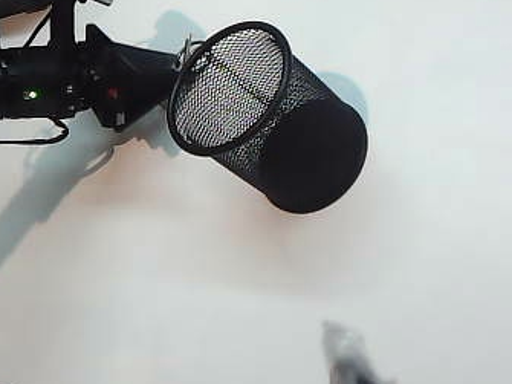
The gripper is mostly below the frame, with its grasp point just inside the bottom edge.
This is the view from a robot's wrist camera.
Prompt: What about the black basket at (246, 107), within 36in of the jaw tips? (yes/no)
Response: yes

